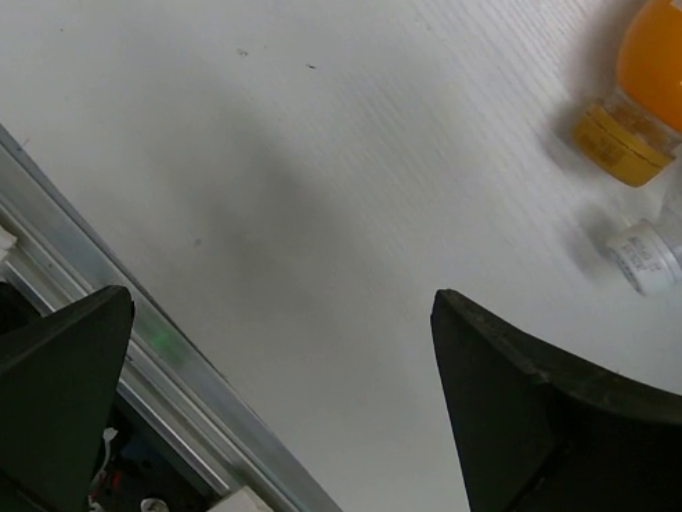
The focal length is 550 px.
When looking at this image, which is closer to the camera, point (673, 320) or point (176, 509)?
point (673, 320)

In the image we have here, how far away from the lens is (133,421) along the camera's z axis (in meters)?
0.342

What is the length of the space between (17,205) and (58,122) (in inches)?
2.86

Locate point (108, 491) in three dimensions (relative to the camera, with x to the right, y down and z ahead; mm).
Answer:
(-156, 158, 355)

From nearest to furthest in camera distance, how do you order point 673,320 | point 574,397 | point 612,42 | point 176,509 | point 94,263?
point 574,397 → point 612,42 → point 673,320 → point 94,263 → point 176,509

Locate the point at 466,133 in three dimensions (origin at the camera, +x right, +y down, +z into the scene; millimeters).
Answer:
(61, -60, 269)

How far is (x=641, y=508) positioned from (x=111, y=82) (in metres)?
0.289

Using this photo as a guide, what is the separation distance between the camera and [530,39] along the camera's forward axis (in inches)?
9.96

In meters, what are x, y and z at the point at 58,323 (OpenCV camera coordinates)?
(-0.058, 0.014, 0.108)

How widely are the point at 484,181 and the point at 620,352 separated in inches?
4.62

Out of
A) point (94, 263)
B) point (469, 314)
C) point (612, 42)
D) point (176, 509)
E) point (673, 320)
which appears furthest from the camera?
point (176, 509)

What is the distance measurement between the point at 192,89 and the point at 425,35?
11.9 centimetres

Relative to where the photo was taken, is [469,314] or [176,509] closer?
[469,314]

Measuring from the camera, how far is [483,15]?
0.251 m

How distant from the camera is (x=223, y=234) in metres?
0.298

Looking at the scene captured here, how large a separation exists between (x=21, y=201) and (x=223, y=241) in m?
0.137

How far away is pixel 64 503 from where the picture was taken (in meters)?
0.105

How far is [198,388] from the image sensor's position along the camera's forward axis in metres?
0.340

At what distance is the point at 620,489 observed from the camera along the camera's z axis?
0.219 ft

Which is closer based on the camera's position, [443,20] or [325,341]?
[443,20]

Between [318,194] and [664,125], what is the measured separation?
0.508ft

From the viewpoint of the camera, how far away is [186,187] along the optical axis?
291 millimetres

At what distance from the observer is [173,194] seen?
293 mm
